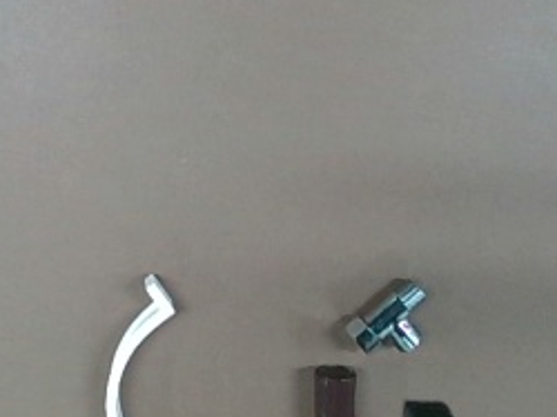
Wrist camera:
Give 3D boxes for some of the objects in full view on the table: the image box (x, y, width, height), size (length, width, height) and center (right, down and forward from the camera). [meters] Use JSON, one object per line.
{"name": "small black electronic part", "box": [345, 279, 83, 73], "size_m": [0.057, 0.040, 0.019], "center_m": [0.079, 0.078, 0.625]}

